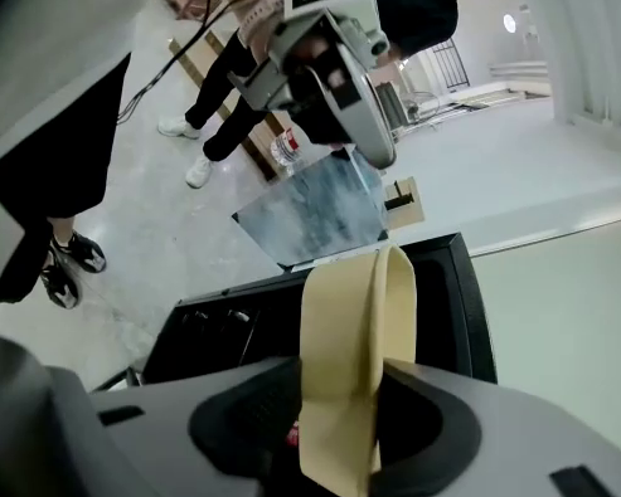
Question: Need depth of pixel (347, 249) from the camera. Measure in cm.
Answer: 108 centimeters.

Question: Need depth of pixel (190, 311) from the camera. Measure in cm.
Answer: 67 centimeters.

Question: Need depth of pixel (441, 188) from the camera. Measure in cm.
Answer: 100 centimeters.

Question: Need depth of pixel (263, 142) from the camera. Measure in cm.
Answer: 140 centimeters.

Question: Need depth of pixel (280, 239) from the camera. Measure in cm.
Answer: 119 centimeters.

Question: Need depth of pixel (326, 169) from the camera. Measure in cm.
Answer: 79 centimeters.

